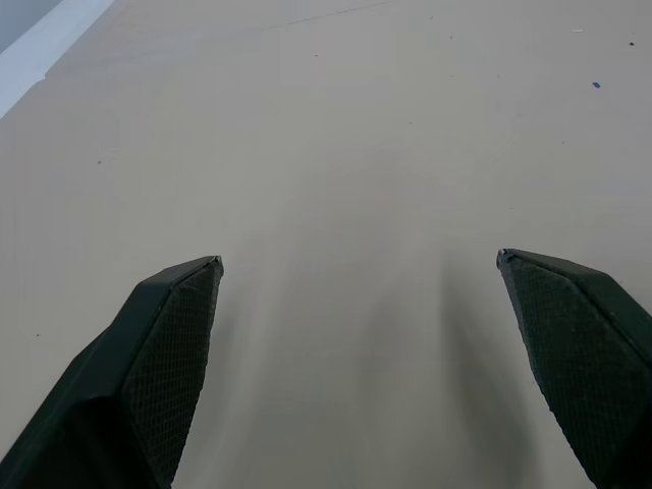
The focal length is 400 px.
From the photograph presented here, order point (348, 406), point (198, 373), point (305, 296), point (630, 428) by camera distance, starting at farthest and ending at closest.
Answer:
point (305, 296), point (348, 406), point (198, 373), point (630, 428)

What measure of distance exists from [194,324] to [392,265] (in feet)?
0.235

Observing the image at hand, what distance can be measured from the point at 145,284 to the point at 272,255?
0.072m

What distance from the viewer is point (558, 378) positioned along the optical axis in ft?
0.250

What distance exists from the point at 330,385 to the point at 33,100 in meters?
0.330

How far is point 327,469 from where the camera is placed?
0.096 m

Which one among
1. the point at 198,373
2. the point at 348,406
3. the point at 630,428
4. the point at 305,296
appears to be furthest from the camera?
the point at 305,296

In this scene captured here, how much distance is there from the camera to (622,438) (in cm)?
6.0

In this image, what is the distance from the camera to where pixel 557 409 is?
7.6cm

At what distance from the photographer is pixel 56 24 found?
0.424 meters

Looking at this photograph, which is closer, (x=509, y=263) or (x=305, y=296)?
(x=509, y=263)

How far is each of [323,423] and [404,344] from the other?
0.032m

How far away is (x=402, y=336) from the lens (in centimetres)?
11.7

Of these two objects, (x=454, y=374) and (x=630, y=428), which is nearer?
(x=630, y=428)

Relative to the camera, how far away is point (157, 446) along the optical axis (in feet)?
0.210

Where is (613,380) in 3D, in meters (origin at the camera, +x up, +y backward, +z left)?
(-0.021, -0.061, -0.044)

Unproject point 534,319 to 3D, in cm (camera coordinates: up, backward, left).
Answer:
(-1.6, -8.6, -4.5)

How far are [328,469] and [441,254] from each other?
7.3cm

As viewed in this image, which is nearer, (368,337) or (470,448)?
(470,448)

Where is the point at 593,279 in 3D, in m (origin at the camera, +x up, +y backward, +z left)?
(-0.006, -0.072, -0.048)

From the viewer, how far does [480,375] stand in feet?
0.352

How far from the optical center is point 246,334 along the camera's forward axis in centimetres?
12.5
